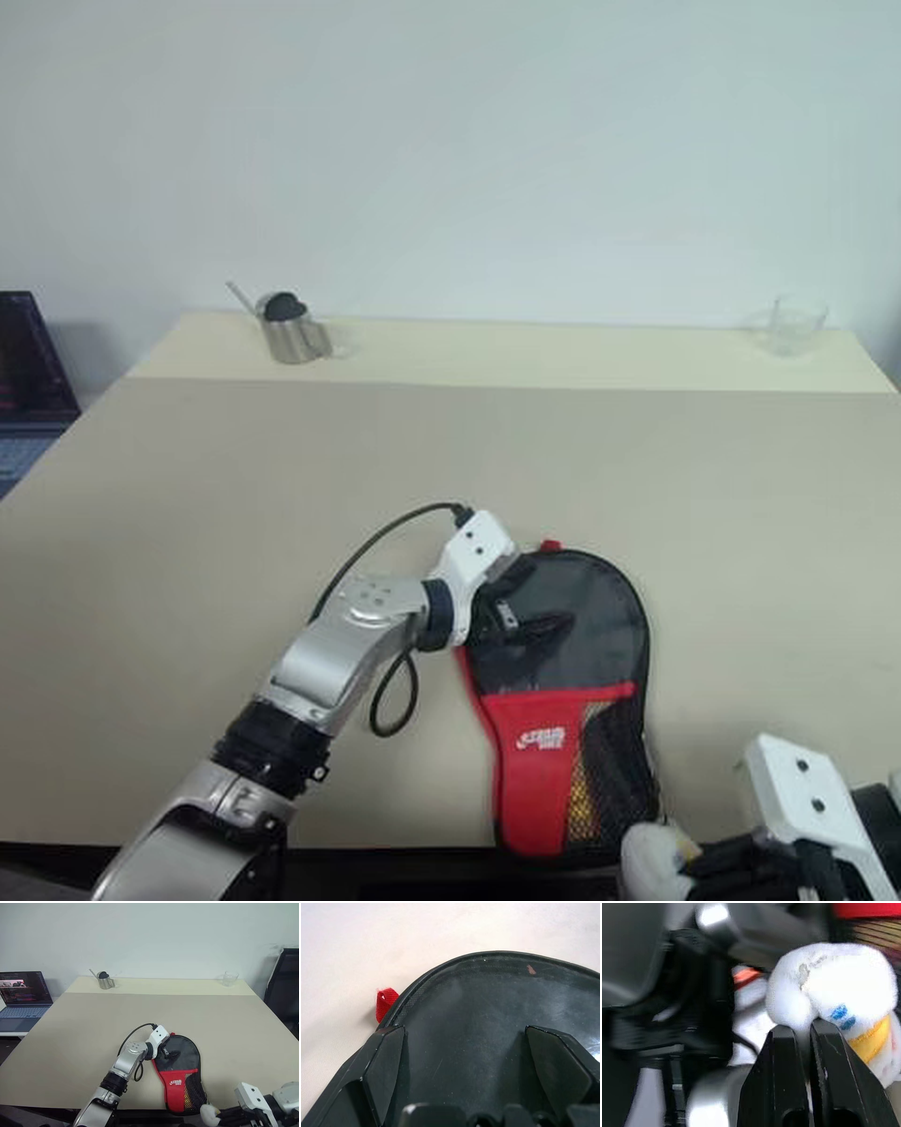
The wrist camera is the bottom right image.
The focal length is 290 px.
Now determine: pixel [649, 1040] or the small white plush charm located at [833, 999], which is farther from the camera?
pixel [649, 1040]

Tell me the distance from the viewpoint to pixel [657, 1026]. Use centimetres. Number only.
24.6

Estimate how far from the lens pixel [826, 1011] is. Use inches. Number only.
3.6

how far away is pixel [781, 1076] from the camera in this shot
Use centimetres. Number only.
7.0

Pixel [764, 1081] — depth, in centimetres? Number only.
7.1

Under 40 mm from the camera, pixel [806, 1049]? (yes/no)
No.

